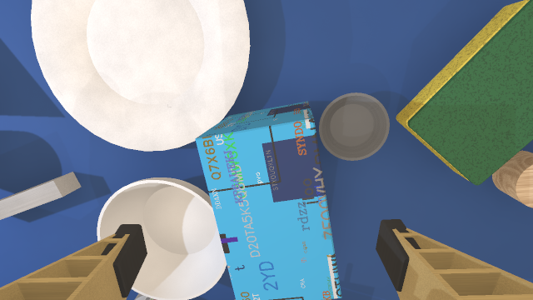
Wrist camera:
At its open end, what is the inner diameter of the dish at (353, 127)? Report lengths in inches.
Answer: About 1.8 inches.
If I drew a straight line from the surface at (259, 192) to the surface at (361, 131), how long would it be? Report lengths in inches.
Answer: About 4.3 inches.
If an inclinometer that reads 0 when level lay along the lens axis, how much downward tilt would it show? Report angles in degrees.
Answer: About 74°.
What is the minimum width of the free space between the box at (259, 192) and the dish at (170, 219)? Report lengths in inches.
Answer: About 0.5 inches.
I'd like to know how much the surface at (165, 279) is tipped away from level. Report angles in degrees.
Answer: About 66°.
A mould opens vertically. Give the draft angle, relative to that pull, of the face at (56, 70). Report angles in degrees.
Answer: About 78°.
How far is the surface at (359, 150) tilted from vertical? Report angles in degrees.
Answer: About 39°.
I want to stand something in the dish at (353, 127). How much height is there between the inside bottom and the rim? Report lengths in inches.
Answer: About 0.4 inches.
